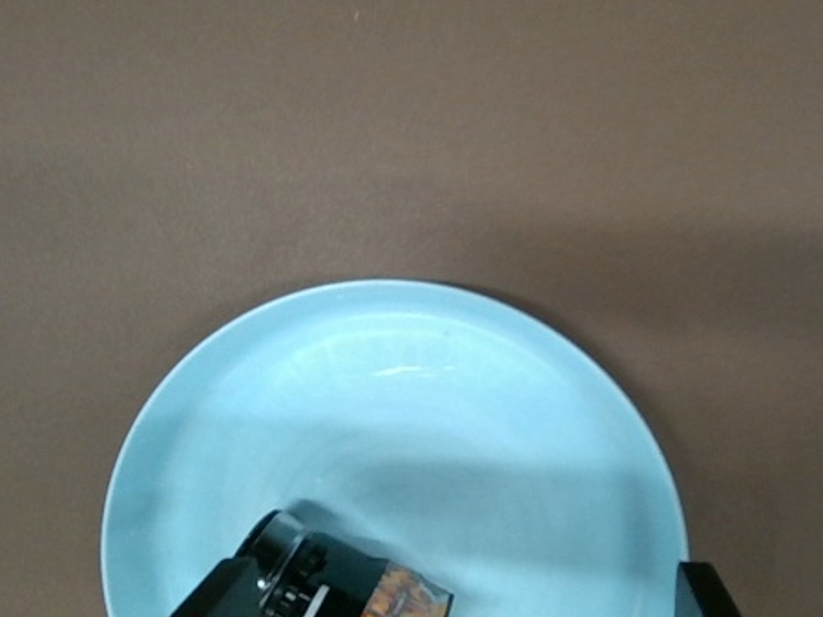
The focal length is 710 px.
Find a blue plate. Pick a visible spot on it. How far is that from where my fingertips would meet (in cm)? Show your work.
Where the fingertips would meet: pixel (466, 600), depth ~ 16.4 cm
Blue plate: pixel (442, 433), depth ~ 23.1 cm
Ahead = object depth - fingertip depth = 23.1 - 16.4 = 6.7 cm
Right of the fingertips ~ -1.2 cm
Down from the fingertips ~ -2.9 cm
Distance = sqrt(ahead**2 + right**2 + down**2) = sqrt(6.7**2 + (-1.2)**2 + (-2.9)**2) = 7.4 cm
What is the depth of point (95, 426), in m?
0.240
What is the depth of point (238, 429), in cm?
23.3
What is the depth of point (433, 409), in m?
0.230
